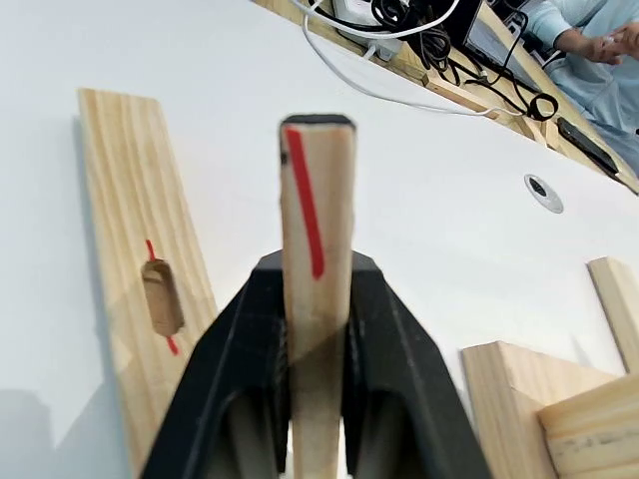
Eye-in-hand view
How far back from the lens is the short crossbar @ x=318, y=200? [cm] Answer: around 5 cm
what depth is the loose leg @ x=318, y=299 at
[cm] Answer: around 6 cm
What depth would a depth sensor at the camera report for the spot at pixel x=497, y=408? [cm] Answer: around 16 cm
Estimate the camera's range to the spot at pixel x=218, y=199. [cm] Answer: around 18 cm
